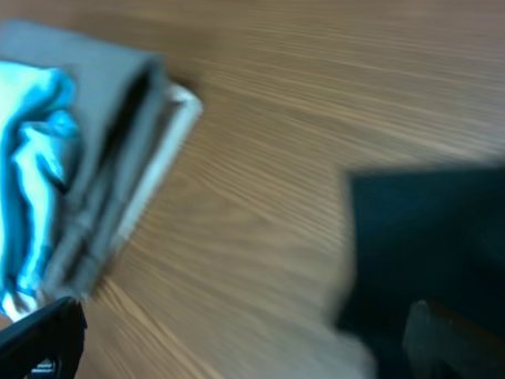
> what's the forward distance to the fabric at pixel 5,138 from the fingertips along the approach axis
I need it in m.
Approx. 0.205 m.
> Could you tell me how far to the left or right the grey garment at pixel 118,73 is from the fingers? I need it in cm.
Maybe 10.2 cm left.
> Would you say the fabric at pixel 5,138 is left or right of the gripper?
Should be left.
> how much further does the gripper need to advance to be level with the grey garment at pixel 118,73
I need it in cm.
Roughly 22.6 cm ahead of the tips.
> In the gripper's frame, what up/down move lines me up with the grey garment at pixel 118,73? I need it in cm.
Move 3.3 cm up.
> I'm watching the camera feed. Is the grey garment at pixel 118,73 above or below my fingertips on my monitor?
In the shot, the grey garment at pixel 118,73 is above the fingertips.
